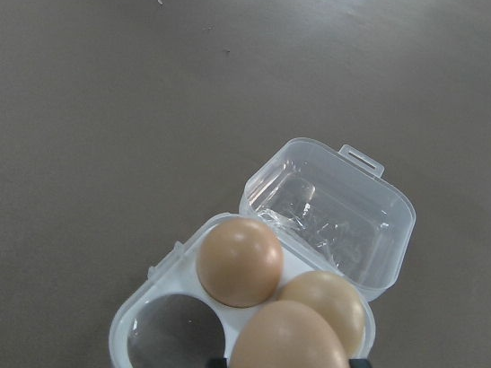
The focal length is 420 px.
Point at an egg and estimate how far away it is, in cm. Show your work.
Location: (239, 259)
Edges: (229, 305), (250, 219)
Span in the image = sqrt((250 - 229)^2 + (305 - 219)^2) = 89 px
Actual span ≈ 4.0 cm
Depth = focal length * actual span / span in the image = 420 * 4.0 / 89 = 18.9 cm
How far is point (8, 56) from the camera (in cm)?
31.8
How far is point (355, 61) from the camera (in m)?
0.481
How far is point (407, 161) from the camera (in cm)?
37.3
